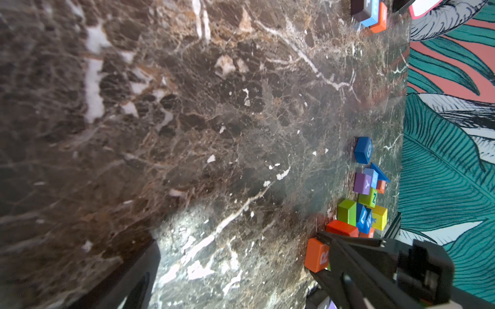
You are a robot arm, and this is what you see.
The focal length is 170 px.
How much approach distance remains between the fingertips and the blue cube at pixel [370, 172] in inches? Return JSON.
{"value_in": 7.4}
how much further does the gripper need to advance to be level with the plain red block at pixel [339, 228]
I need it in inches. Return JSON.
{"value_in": 3.6}
